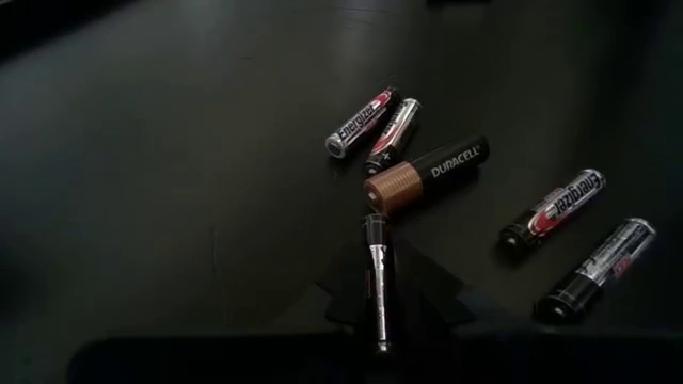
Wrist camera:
estimated depth of the slim silvery battery at x=376, y=280 (millimetres): 82
spatial distance pixel x=245, y=61 to the slim silvery battery at x=376, y=280 (millimetres): 117
pixel x=163, y=214 depth estimate (millimetres): 101
distant one of pixel x=616, y=292, pixel x=245, y=61: pixel x=245, y=61
pixel x=154, y=241 or pixel x=603, y=308 farther away: pixel x=154, y=241
